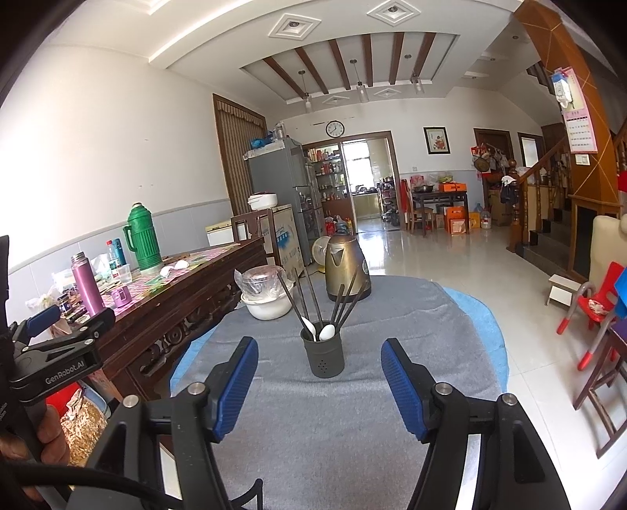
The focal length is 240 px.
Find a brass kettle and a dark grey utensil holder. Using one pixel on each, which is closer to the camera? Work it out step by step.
Brass kettle: at (345, 257), depth ≈ 75.4 cm
Dark grey utensil holder: at (325, 356), depth ≈ 45.8 cm
Compare the depths: 45.8 < 75.4
Answer: dark grey utensil holder
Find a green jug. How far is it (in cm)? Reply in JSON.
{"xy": [140, 234], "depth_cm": 84.5}
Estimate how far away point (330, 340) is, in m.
0.449
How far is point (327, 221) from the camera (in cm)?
449.8
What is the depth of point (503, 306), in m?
1.464
